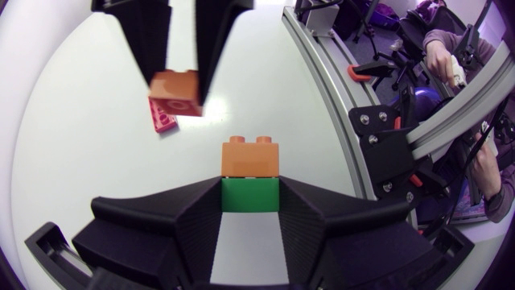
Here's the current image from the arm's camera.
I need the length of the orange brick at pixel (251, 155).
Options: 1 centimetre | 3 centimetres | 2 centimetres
3 centimetres
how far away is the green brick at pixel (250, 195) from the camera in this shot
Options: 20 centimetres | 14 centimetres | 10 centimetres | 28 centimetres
10 centimetres
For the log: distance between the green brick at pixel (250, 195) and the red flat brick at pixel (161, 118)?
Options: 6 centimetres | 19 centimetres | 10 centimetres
19 centimetres
